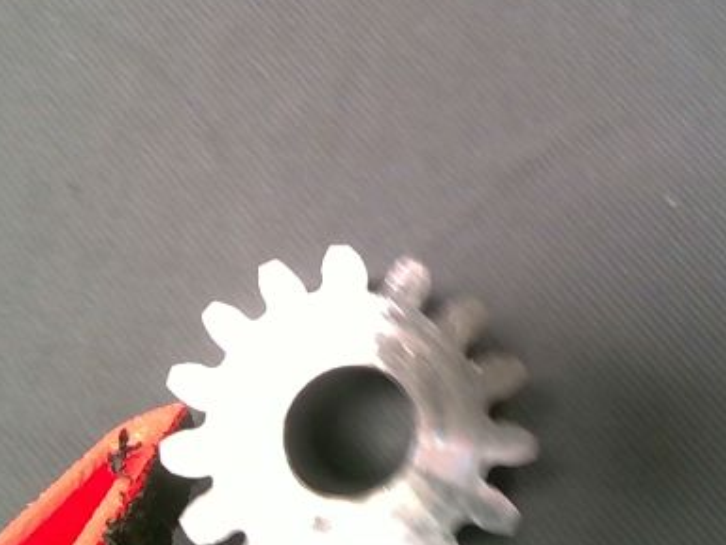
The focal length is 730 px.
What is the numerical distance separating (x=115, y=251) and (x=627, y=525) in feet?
0.276

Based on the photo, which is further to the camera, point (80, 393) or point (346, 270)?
point (80, 393)

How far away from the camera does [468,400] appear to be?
0.270 ft

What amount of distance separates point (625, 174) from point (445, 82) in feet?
0.099

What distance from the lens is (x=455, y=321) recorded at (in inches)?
3.38

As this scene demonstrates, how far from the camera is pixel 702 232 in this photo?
10.3cm

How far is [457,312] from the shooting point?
87 mm

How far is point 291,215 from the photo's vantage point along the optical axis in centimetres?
10.8

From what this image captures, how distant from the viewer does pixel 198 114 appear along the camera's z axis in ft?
0.368

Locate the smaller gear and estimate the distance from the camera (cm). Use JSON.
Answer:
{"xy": [253, 398], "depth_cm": 8.0}

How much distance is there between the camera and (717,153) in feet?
0.340

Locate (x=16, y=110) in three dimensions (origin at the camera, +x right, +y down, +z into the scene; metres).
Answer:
(-0.054, -0.025, 0.116)

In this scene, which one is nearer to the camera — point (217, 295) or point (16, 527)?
point (16, 527)

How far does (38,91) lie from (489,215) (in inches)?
2.87

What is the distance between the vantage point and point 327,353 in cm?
8.1

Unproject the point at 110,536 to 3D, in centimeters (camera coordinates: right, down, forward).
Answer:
(-2.6, 2.8, 7.9)

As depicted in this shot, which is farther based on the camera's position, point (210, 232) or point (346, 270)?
point (210, 232)

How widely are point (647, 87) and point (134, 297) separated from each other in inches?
3.27
